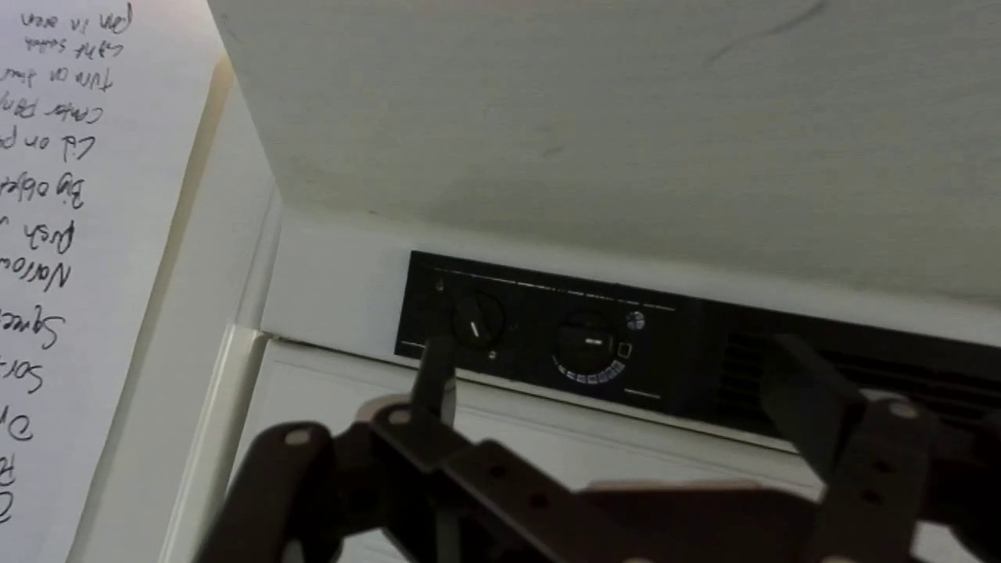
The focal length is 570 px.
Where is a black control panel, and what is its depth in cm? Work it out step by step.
Pixel: (532, 313)
Edges: (690, 420), (710, 300)
Size in the image = sqrt((710 - 690)**2 + (420 - 300)**2) = 122 px
Actual size ~ 5.0 cm
Distance from the camera = focal length * actual size / size in the image = 570 * 5.0 / 122 = 23.4 cm
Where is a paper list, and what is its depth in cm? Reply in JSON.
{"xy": [86, 234], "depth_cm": 33.9}
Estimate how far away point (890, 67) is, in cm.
14.1
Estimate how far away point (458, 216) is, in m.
0.26
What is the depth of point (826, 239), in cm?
20.1
